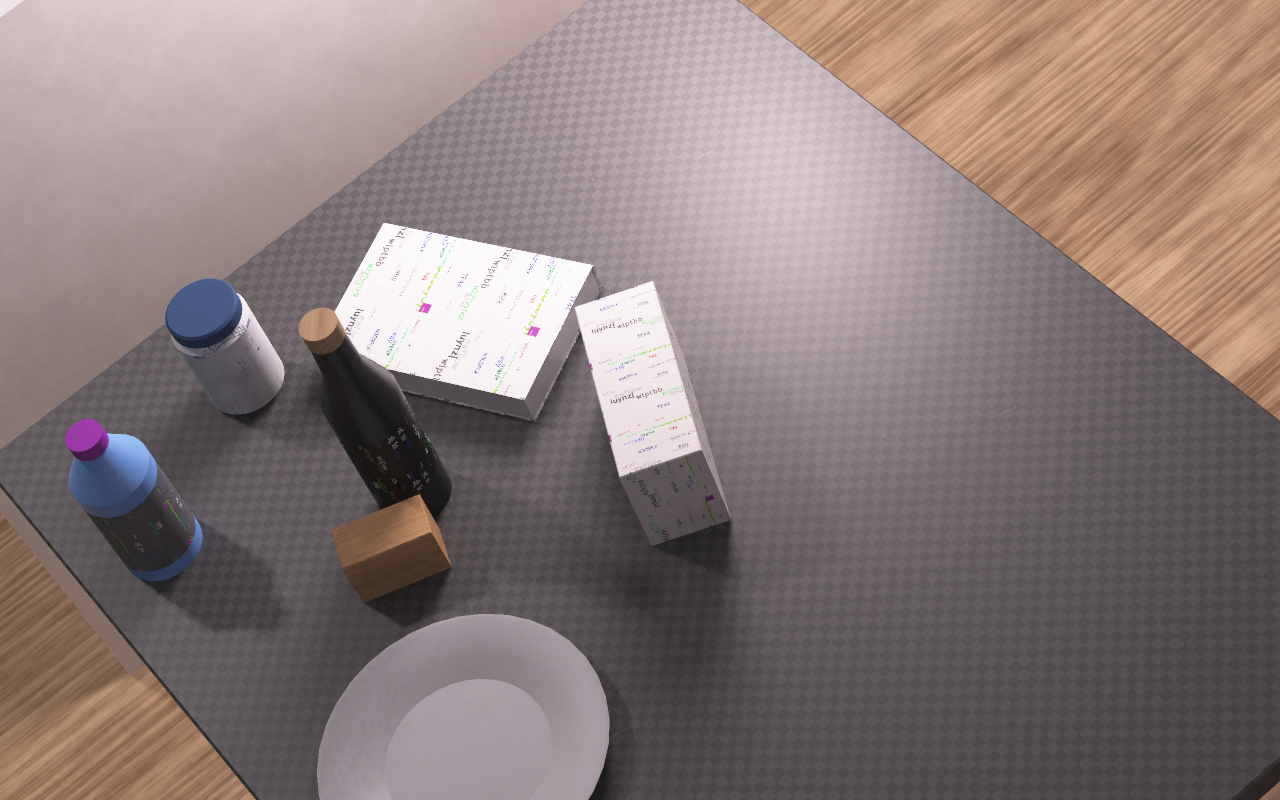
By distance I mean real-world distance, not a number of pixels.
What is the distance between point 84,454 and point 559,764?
1.425ft

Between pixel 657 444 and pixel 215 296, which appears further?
pixel 215 296

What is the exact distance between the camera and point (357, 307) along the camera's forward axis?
7.904 feet

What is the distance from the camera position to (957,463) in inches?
87.13

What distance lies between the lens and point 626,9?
8.424 feet

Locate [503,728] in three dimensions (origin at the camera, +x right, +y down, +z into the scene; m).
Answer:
(-0.101, 0.243, 2.176)

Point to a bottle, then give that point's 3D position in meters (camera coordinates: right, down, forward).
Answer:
[373,419], at (-0.199, 0.015, 2.196)

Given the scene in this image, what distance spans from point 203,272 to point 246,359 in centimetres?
50.0

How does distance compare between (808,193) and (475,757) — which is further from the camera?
(808,193)

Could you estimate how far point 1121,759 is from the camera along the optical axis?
6.694ft

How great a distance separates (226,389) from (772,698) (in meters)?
0.544

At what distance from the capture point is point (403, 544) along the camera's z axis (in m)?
2.236

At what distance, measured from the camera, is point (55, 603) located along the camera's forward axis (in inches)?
126.08

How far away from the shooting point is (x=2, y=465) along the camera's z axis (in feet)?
8.039

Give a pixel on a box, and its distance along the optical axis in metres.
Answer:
(651,414), 2.188 metres

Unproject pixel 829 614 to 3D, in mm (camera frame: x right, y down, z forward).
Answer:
(140, 158, 2166)

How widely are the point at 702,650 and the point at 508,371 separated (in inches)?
11.81

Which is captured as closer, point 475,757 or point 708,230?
point 475,757

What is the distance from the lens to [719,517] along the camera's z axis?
2.229 m
